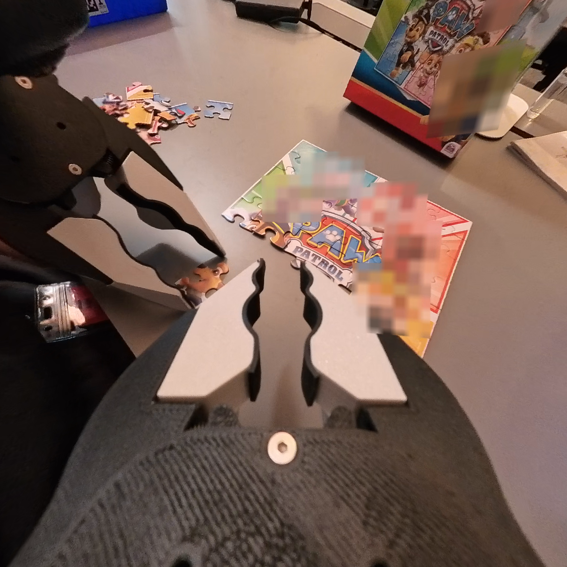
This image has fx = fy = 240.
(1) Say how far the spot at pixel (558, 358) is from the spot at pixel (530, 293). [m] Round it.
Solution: 0.06
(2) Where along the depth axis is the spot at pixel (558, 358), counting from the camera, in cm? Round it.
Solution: 21
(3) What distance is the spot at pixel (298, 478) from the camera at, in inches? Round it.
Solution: 2
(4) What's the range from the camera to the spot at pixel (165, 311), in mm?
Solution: 202
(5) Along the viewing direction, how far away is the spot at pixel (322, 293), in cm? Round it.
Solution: 10
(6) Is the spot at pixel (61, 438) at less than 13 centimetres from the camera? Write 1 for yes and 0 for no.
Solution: 0
